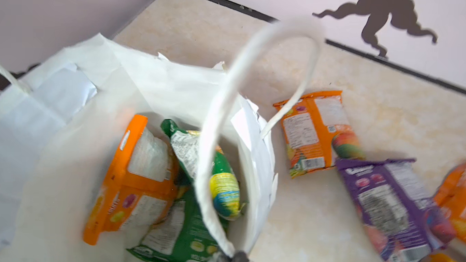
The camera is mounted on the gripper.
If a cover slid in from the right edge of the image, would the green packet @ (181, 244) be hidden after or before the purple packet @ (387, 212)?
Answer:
After
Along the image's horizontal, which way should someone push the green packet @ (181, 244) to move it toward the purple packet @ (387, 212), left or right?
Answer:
Right
